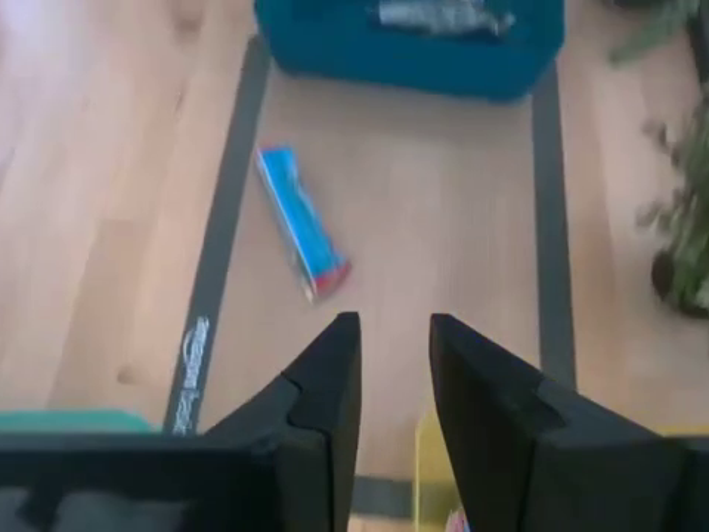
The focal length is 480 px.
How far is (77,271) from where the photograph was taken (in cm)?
37.6

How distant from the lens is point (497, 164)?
0.420 metres

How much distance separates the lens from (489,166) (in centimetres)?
41.9

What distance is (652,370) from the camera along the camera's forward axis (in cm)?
35.8

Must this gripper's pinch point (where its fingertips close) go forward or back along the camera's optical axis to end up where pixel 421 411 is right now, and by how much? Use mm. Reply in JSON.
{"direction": "forward", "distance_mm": 234}

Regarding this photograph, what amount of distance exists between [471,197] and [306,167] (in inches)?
5.70

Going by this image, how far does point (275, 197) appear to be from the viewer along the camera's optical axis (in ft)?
1.226

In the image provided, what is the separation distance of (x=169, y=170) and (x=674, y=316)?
431 millimetres

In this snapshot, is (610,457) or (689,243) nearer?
(610,457)

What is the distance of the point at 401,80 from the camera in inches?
16.93

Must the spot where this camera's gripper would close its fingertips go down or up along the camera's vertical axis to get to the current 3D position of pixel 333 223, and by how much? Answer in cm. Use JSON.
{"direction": "up", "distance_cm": 5.3}

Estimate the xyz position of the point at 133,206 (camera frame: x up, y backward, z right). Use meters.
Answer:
(0.051, -0.397, -0.187)

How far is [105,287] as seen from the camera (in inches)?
14.60

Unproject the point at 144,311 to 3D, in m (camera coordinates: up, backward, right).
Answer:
(-0.035, -0.365, -0.164)

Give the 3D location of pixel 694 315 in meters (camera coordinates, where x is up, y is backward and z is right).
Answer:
(-0.038, -0.371, 0.264)

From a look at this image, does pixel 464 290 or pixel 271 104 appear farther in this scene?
pixel 271 104

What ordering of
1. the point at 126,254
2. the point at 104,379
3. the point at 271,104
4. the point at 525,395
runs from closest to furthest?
1. the point at 525,395
2. the point at 104,379
3. the point at 126,254
4. the point at 271,104

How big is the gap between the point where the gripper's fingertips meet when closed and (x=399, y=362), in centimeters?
25.4

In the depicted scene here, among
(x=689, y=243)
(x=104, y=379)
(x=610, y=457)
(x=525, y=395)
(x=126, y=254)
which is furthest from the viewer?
(x=126, y=254)

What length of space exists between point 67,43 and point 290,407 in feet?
1.762

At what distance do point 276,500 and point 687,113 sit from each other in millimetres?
540

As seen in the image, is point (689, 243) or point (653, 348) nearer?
point (689, 243)

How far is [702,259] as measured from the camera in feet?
0.846

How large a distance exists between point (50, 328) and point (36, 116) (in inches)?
8.22

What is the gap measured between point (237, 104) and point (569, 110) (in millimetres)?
308

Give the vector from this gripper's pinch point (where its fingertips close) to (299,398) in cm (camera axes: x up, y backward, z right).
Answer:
(-0.1, 4.3, -1.6)

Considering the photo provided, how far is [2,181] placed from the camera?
0.403m
